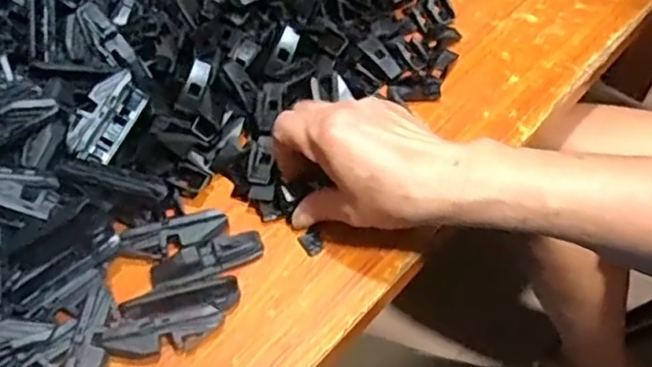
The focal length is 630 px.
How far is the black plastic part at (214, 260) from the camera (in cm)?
41.8
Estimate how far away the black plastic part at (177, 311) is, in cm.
39.3
